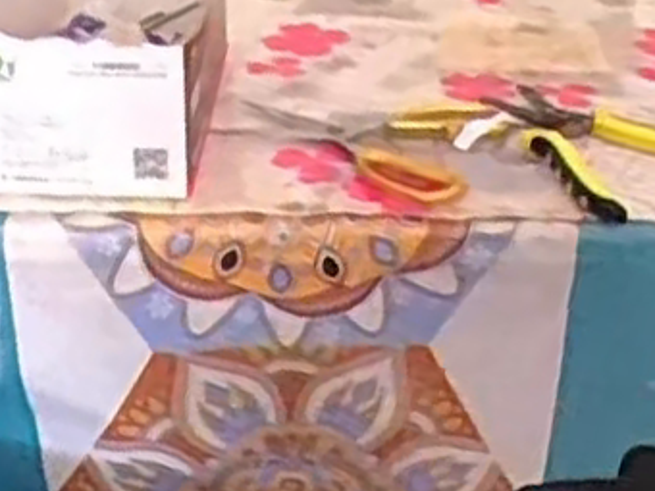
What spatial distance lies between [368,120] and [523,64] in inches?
5.60

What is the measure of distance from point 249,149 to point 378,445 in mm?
200

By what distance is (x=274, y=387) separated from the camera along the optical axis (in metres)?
0.771

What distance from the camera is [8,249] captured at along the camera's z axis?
709 mm

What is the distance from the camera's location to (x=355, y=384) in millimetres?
775

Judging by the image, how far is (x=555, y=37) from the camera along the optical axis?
0.953 metres

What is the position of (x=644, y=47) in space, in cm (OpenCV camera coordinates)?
(22.7, -14.3, 94.1)

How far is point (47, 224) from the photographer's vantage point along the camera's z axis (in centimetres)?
70.1

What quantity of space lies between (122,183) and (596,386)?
305mm

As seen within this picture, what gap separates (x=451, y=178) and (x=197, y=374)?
18.9cm

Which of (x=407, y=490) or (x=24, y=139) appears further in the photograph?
(x=407, y=490)

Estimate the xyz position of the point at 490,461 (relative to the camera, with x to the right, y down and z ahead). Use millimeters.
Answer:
(101, 134, 803)

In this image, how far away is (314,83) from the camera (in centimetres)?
87.6

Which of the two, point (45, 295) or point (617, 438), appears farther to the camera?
point (617, 438)

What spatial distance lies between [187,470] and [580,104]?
1.139 ft

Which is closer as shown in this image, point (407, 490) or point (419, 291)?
point (419, 291)

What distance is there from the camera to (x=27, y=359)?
2.465 feet

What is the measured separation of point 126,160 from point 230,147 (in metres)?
0.085

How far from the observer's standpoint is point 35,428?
0.808 metres

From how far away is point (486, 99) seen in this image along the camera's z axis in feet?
2.784

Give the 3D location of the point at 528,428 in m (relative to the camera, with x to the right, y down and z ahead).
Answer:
(0.123, 0.112, 0.791)
